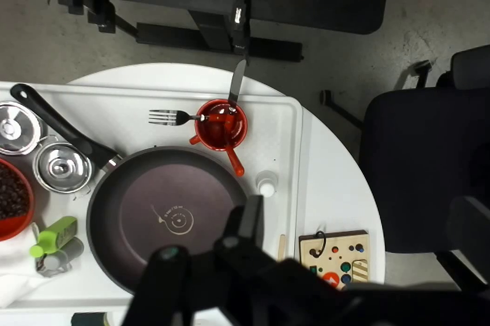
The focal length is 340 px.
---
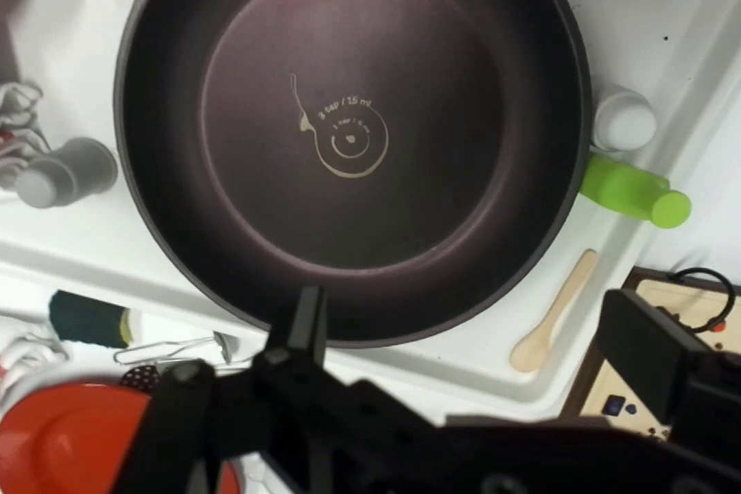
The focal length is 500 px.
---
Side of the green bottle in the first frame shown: left.
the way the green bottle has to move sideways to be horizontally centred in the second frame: left.
